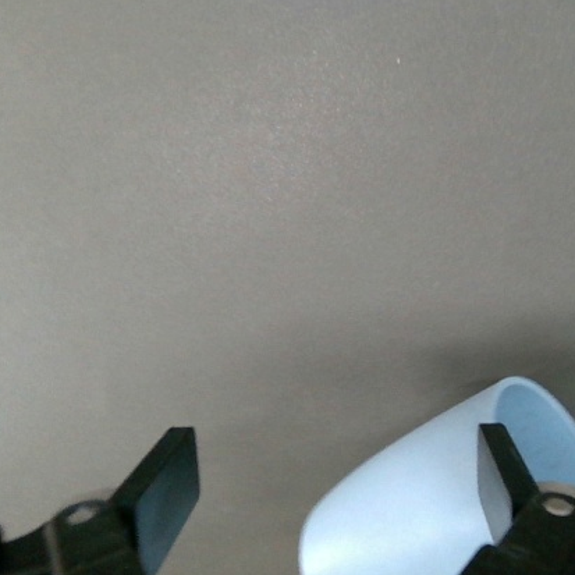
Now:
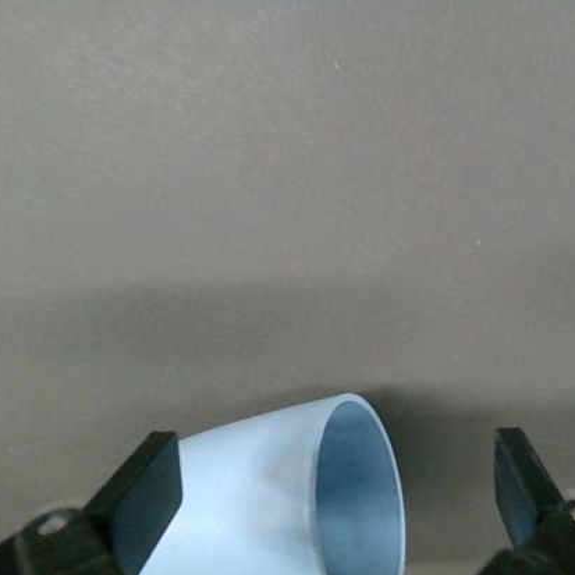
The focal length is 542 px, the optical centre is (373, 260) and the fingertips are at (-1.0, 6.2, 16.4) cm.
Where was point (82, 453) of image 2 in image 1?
[282, 499]
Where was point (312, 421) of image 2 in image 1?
[480, 414]
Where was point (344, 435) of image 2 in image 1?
[521, 421]
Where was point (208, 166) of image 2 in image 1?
[312, 199]
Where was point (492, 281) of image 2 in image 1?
out of view
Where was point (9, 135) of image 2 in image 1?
[145, 231]
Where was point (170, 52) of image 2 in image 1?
[250, 108]
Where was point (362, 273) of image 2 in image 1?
[488, 253]
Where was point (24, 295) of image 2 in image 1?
[194, 366]
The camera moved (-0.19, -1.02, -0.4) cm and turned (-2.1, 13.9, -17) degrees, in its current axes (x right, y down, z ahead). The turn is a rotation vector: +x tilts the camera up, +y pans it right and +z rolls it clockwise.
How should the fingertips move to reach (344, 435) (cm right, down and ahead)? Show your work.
Match in image 1: (521, 421)
Lens distortion: small
Corrected for the turn = (521, 421) rotated by (2.1, -13.9, 17) degrees = (339, 412)
Shift in y = 412 − 435 = -23 px
Pixels from centre = 412 − 260 = 152 px
Depth = (focal length × move down − pixels from centre × move ahead) ÷ shift = (542 × (-1.02) − 152 × (-0.4)) ÷ (-23) = (-552.84 − (-60.8)) ÷ (-23) = -492.04 ÷ (-23) = 21.4 cm
Right of the camera = (x − centre x) × depth ÷ focal length = (344 − 373) × 21.4 ÷ 542 = -1.1 cm
Down from the camera = (y − centre y) × depth ÷ focal length = (435 − 260) × 21.4 ÷ 542 = 6.9 cm
From the fingertips = (right, down, depth) − fingertips = (-1.1, 6.9, 21.4) − (-1.0, 6.2, 16.4) = (-0.1, 0.7, 5.0) cm
Between the fingers? no
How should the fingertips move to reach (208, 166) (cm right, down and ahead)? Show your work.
Match in image 1: (312, 199)
Lens distortion: small
Corrected for the turn = (312, 199) rotated by (2.1, -13.9, 17) degrees = (199, 139)
Shift in y = 139 − 166 = -27 px
Pixels from centre = 139 − 260 = -121 px
Depth = (focal length × move down − pixels from centre × move ahead) ÷ shift = (542 × (-1.02) − (-121) × (-0.4)) ÷ (-27) = (-552.84 − 48.4) ÷ (-27) = -601.24 ÷ (-27) = 22.3 cm
Right of the camera = (x − centre x) × depth ÷ focal length = (208 − 373) × 22.3 ÷ 542 = -6.8 cm
Down from the camera = (y − centre y) × depth ÷ focal length = (166 − 260) × 22.3 ÷ 542 = -3.9 cm
From the fingertips = (right, down, depth) − fingertips = (-6.8, -3.9, 22.3) − (-1.0, 6.2, 16.4) = (-5.8, -10.1, 5.9) cm
Between the fingers? no
